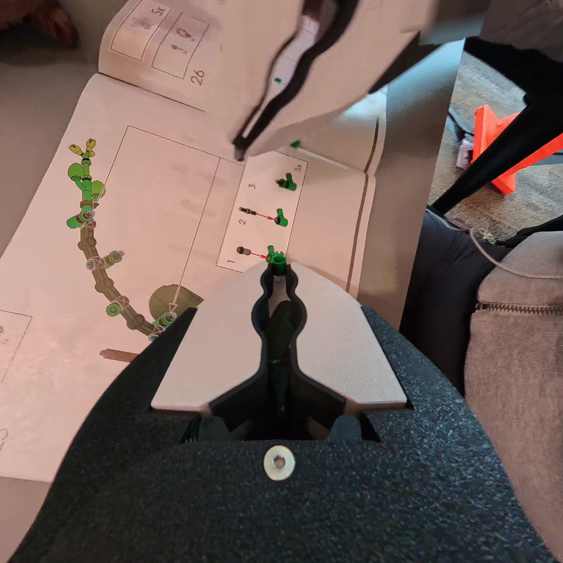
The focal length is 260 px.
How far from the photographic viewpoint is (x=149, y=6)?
0.17m

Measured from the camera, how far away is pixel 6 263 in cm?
12.0

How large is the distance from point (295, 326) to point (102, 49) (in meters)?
0.19

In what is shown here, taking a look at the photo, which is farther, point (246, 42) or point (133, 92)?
point (133, 92)

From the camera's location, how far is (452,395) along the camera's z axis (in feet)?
0.22

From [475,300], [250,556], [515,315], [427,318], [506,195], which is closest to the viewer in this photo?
[250,556]

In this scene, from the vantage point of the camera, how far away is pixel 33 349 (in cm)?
11.6

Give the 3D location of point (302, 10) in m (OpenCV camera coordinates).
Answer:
(0.007, -0.087, 0.084)

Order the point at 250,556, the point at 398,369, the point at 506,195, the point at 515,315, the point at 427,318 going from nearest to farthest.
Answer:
the point at 250,556
the point at 398,369
the point at 515,315
the point at 427,318
the point at 506,195

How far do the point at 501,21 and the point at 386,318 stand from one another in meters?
0.22

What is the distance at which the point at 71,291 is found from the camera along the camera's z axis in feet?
0.41

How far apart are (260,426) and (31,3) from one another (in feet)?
0.78

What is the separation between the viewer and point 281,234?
15.6cm

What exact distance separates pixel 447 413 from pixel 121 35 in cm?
23.9

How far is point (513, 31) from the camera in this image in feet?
0.63

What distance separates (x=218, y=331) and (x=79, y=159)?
0.424 feet

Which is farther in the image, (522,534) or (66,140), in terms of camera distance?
(66,140)

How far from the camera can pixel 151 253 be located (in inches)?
5.36

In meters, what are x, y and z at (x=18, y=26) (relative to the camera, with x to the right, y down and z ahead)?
(-0.145, -0.141, 0.143)

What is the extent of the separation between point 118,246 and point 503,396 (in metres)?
0.27

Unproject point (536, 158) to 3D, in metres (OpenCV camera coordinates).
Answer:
(1.018, -0.490, 1.050)

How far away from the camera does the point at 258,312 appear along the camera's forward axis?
0.10m
